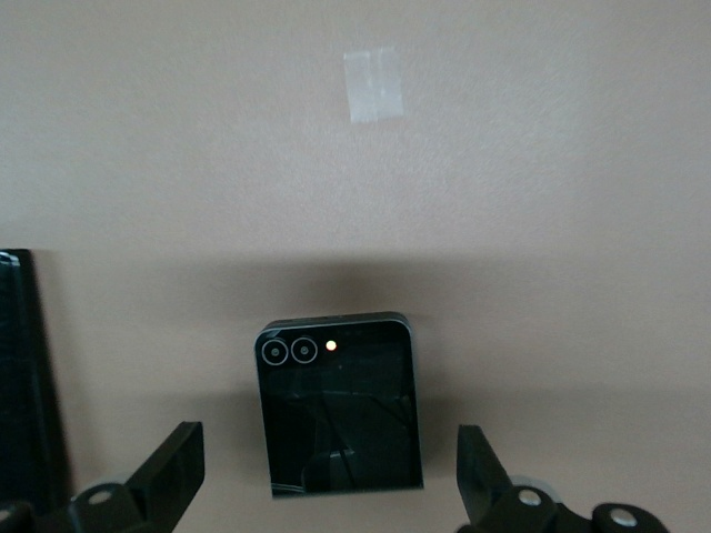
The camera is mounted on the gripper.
Q1. What's the depth of the small black flip phone at pixel x=340, y=405 in this frame? No need to be exact.
A1. Around 19 cm

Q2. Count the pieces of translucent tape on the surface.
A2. One piece

Q3. What's the camera's distance to the point at x=273, y=277? No need to be exact.
A3. Around 20 cm

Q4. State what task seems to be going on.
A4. The gripper seems to be positioned to pick up or put down a black phone-like device.

Q5. Where along the depth axis is the point at x=276, y=332, counting from the camera? No need to be exact.
A5. Around 18 cm

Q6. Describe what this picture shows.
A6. A glossy black phone-like device with two round camera lenses lies on a plain pale surface between two black gripper fingers, with a piece of translucent tape above it and another dark object at the left edge.

